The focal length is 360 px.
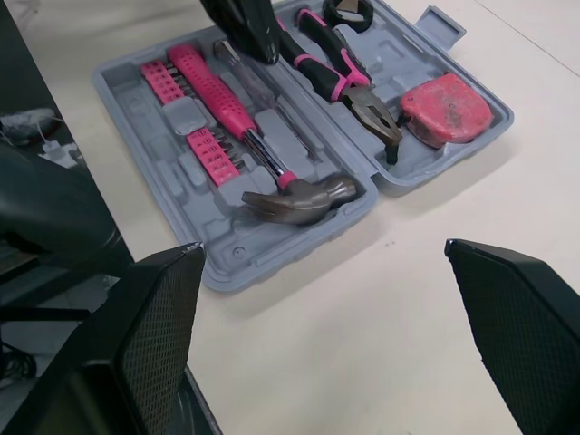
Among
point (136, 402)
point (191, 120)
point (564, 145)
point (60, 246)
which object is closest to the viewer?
point (136, 402)

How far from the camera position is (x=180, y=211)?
0.219 m

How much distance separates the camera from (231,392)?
0.605ft

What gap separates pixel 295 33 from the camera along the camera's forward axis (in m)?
0.303

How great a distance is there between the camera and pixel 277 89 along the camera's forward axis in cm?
26.7

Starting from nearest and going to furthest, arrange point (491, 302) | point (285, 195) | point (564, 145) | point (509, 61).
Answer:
point (491, 302), point (285, 195), point (564, 145), point (509, 61)

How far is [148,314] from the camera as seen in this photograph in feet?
0.214

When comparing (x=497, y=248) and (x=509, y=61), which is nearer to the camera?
(x=497, y=248)

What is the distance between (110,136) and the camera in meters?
0.257

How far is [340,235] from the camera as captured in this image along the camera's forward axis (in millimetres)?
227

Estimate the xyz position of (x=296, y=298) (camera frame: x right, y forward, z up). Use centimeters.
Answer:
(0.4, 20.8, -4.5)

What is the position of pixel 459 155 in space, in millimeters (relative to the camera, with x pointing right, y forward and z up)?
(114, 238, 44)

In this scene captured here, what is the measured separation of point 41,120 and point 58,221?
95.1 cm

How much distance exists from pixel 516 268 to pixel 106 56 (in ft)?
1.096

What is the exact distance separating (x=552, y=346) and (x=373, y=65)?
269 millimetres

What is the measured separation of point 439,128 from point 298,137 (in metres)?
0.099

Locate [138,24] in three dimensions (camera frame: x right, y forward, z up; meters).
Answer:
(-0.137, 0.317, 0.176)

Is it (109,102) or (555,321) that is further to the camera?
(109,102)

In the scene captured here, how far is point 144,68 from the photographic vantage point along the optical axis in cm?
27.1

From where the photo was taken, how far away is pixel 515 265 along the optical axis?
0.240ft

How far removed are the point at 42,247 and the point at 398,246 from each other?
0.348 meters

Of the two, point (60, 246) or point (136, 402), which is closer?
point (136, 402)

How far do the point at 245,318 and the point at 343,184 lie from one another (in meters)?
0.103
